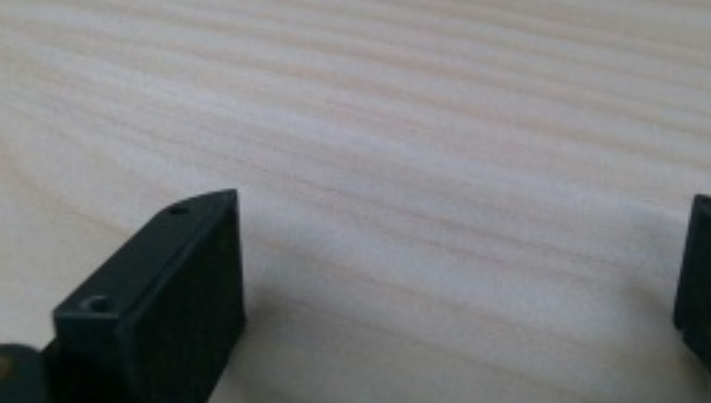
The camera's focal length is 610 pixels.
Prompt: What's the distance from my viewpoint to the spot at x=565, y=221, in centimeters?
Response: 11.0 centimeters.

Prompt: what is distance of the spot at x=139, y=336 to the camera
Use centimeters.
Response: 6.4 centimeters.

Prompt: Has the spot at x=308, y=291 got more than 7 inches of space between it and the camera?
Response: No.

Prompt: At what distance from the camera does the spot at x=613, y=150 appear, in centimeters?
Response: 11.6 centimeters.

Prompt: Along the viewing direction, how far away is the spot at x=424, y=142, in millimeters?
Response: 120 millimeters.

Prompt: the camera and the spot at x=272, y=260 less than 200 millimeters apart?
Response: Yes.

